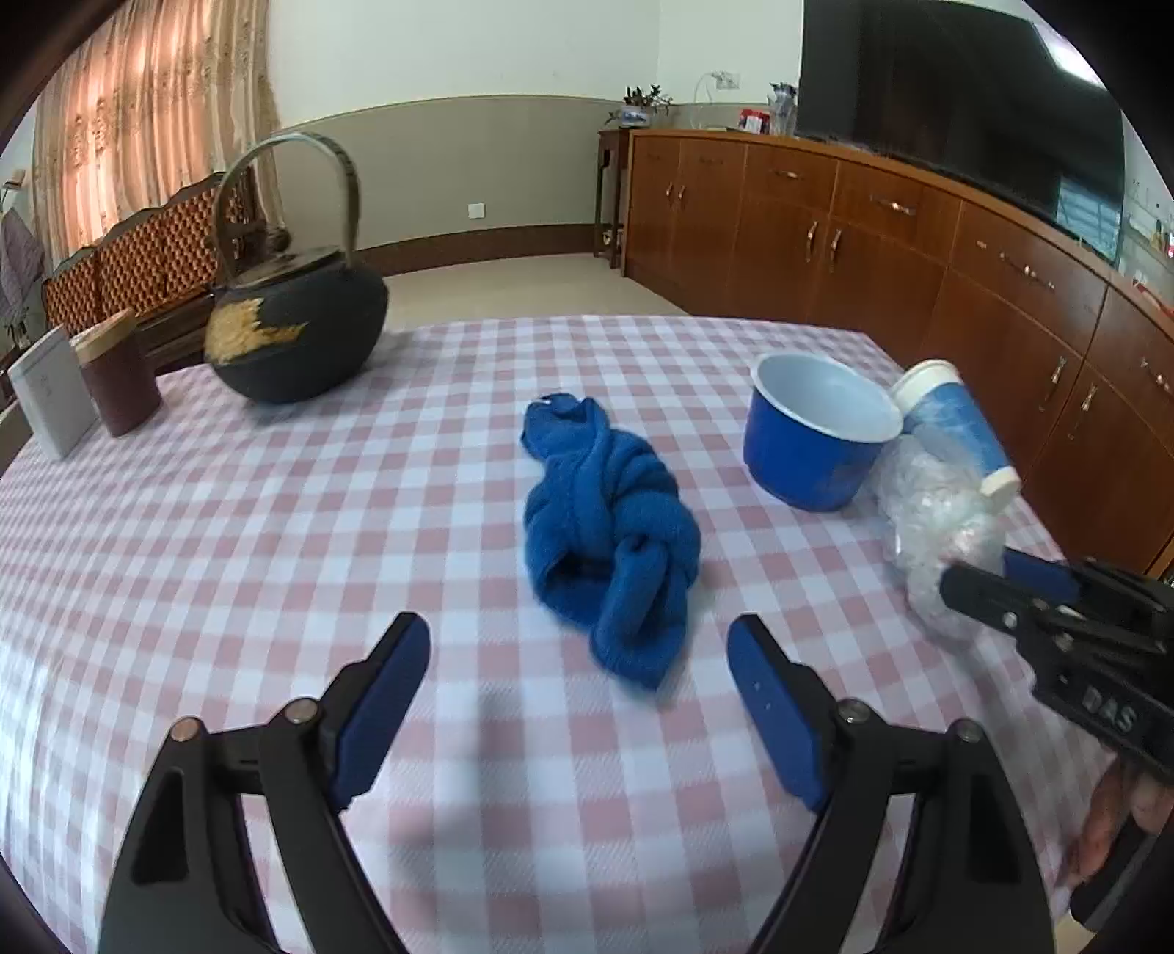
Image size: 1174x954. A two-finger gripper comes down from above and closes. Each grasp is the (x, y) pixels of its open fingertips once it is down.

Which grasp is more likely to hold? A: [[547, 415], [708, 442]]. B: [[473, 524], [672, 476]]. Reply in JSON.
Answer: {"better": "B", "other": "slips"}

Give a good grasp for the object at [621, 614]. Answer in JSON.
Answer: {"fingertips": [[506, 511], [716, 540]]}

